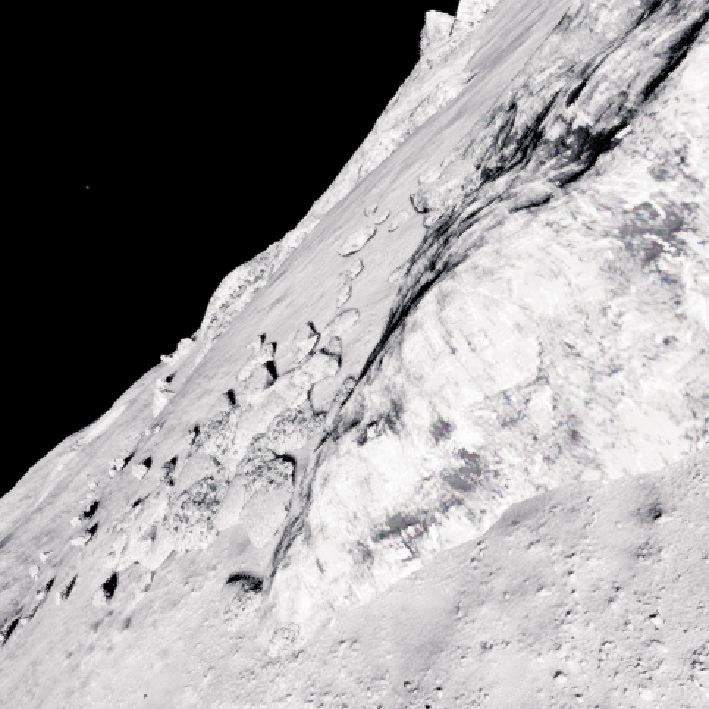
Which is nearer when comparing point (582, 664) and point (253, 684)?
point (582, 664)

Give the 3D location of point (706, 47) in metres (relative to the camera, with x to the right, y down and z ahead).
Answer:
(3.62, -3.16, 4.75)

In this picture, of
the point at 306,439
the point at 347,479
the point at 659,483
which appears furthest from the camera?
the point at 306,439

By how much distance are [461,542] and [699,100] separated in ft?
17.6

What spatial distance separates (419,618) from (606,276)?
4.26m

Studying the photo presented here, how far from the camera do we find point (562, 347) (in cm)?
509

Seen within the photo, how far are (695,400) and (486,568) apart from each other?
2.74 m

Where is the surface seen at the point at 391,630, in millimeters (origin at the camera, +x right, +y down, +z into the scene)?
(416, 3135, 5454)

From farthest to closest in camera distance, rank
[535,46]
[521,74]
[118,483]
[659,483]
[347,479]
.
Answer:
[118,483], [535,46], [521,74], [347,479], [659,483]

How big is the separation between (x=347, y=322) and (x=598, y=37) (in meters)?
7.91

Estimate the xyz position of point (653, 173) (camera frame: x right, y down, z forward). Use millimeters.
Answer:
(3206, -1940, 4990)

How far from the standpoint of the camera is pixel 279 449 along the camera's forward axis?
9.09 metres

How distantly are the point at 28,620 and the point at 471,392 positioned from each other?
49.6 ft

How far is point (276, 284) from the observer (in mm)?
17863

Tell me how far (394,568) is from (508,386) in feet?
8.60

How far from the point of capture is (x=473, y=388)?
5385 mm

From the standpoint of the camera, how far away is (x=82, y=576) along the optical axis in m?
12.5

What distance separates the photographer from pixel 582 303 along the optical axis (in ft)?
16.4

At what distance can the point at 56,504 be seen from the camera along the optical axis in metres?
74.3

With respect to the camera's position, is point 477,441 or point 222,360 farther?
point 222,360

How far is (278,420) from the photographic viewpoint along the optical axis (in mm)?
9609

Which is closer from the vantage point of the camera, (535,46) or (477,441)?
(477,441)

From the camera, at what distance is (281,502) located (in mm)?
8056
